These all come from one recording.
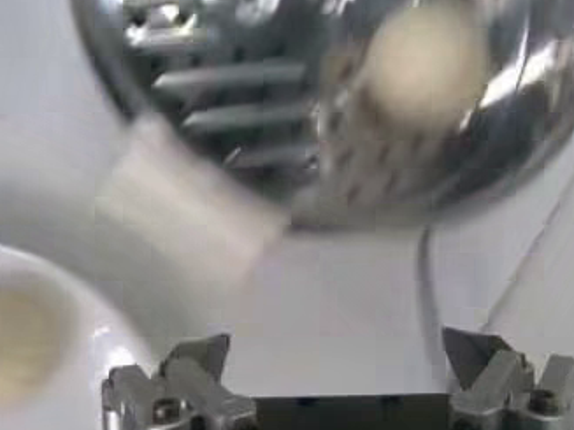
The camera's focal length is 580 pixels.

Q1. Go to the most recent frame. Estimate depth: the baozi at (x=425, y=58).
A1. About 31.8 centimeters.

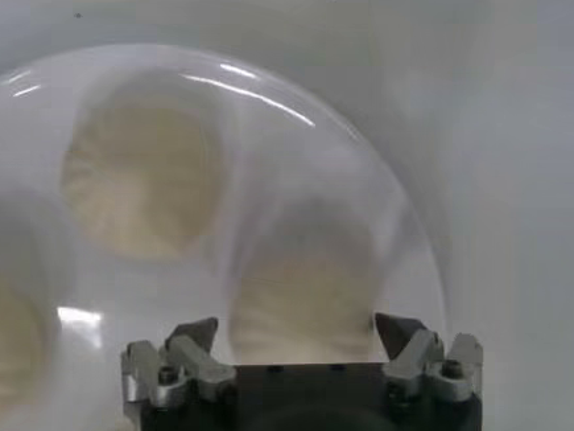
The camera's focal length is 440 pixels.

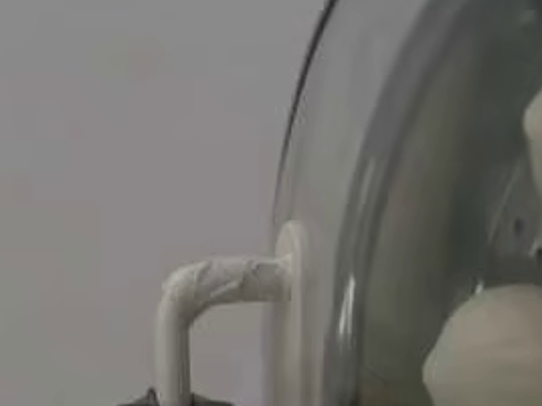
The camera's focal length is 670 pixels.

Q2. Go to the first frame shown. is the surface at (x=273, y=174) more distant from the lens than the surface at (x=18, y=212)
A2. Nope.

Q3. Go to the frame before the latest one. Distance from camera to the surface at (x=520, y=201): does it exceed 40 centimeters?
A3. Nope.

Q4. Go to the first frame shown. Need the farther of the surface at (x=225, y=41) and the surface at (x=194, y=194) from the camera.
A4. The surface at (x=225, y=41).

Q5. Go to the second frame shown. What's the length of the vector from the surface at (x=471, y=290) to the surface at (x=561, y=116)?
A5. About 13.0 centimeters.

